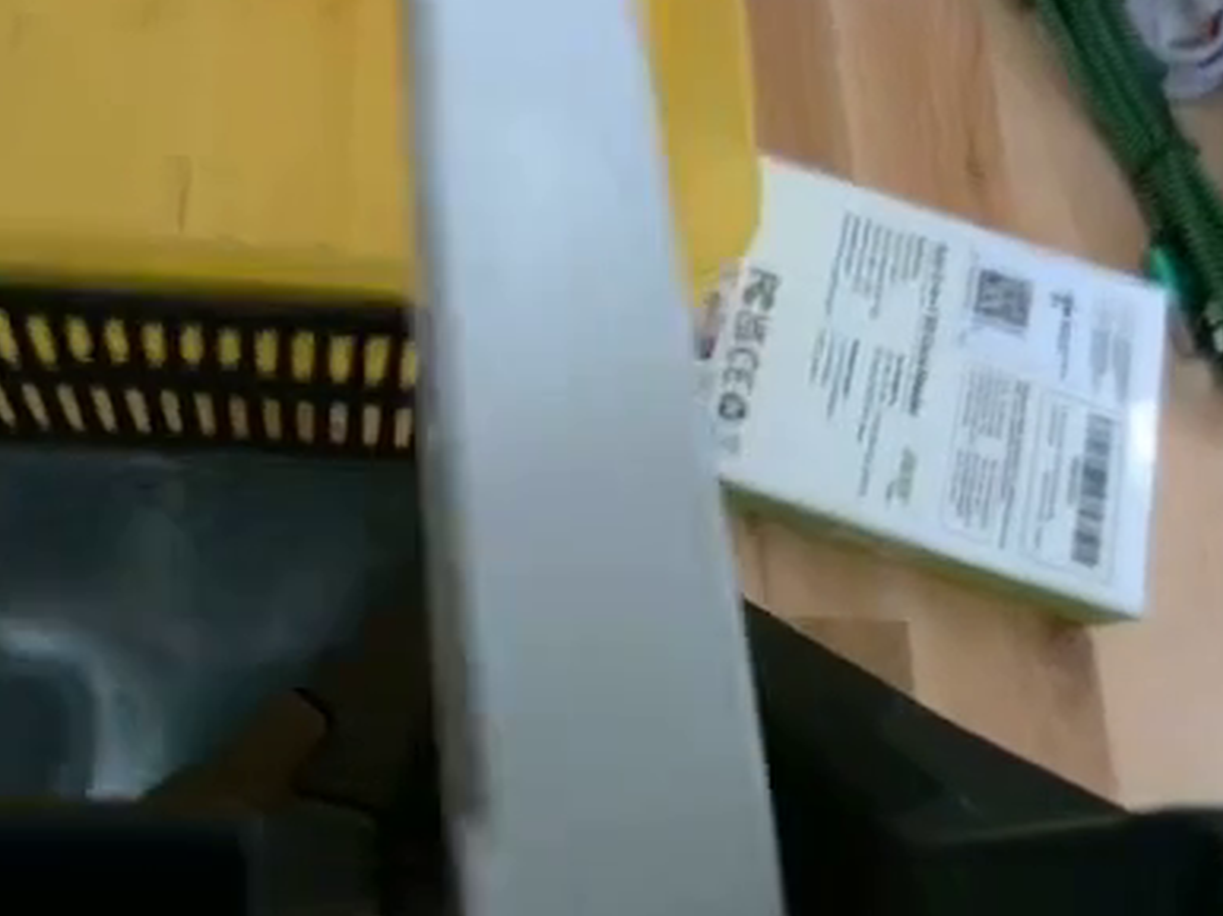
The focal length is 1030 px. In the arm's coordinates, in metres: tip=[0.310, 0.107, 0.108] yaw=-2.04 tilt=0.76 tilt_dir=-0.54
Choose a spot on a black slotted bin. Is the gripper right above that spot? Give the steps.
Black slotted bin: at (23, 581)
Going straight down, the gripper lands at: (568, 611)
Offset right in the picture ≈ -0.097 m
Offset up in the picture ≈ 0.030 m
Picture right, in the arm's axes = (cos(yaw), sin(yaw)) = (cos(-2.04), sin(-2.04)) = (-0.452, -0.892)
Picture up, in the arm's axes = (-sin(yaw), cos(yaw)) = (0.892, -0.452)
Move = offset right × picture right + offset up × picture up = -0.097 × (-0.452, -0.892) + 0.030 × (0.892, -0.452) = (0.071, 0.073) m
Target = tip + move = (0.310, 0.107) + (0.071, 0.073) = (0.381, 0.180) m
Length of the move = √(0.071² + 0.073²) = 0.102 m
Lined up (within 0.02 m)? 0.102 ≥ 0.02, so no
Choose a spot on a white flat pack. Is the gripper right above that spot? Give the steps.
White flat pack: at (559, 486)
Going straight down, the gripper lands at: (568, 611)
Offset right in the picture ≈ -0.007 m
Offset up in the picture ≈ -0.004 m
Picture right, in the arm's axes = (cos(yaw), sin(yaw)) = (cos(-2.04), sin(-2.04)) = (-0.452, -0.892)
Picture up, in the arm's axes = (-sin(yaw), cos(yaw)) = (0.892, -0.452)
Move = offset right × picture right + offset up × picture up = -0.007 × (-0.452, -0.892) + (-0.004) × (0.892, -0.452) = (0.000, 0.008) m
Target = tip + move = (0.310, 0.107) + (0.000, 0.008) = (0.310, 0.115) m
Length of the move = √(0.000² + 0.008²) = 0.008 m
Lined up (within 0.02 m)? 0.008 < 0.02, so yes
